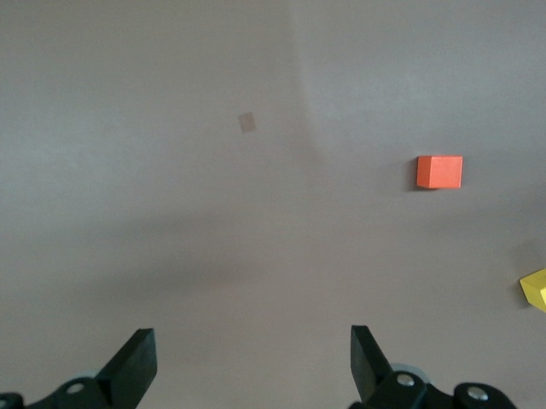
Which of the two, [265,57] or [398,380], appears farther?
[265,57]

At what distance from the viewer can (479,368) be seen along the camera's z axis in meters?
0.603

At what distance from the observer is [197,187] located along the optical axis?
1.812ft

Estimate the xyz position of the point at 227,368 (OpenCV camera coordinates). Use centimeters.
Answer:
(-8.9, 29.5, 60.4)

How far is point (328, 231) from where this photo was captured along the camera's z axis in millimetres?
564

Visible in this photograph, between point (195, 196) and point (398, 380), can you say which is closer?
point (398, 380)

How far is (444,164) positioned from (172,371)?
1.927 feet

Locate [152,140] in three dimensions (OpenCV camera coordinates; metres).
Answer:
(-0.202, -0.112, 0.540)

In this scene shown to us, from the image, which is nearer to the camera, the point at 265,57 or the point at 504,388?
the point at 265,57

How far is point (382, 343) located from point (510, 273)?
256mm

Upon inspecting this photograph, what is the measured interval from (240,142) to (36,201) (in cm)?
36.2

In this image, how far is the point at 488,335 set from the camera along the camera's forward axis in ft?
1.944

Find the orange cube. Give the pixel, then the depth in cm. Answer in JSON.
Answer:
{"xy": [439, 171], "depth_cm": 50.0}

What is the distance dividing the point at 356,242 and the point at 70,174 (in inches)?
19.51

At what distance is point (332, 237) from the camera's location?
56.5 centimetres

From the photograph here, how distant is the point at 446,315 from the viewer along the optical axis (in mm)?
587

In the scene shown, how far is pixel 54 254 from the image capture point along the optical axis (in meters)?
0.570

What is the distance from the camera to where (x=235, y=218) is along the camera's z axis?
56.0 centimetres
